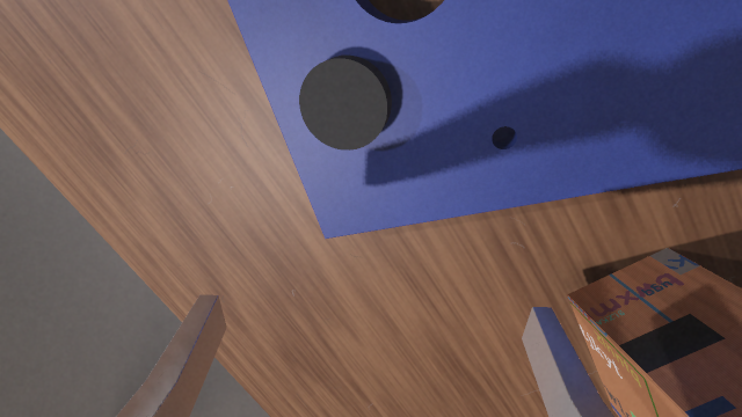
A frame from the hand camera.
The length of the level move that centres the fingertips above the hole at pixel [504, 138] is 5 centimeters.
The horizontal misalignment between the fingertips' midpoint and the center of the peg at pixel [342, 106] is 5 centimeters.
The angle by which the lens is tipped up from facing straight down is 31°.
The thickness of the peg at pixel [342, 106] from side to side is 3 centimeters.
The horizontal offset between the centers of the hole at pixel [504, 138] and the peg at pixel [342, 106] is 6 centimeters.
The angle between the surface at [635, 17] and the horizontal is 0°.
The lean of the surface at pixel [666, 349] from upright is 0°.
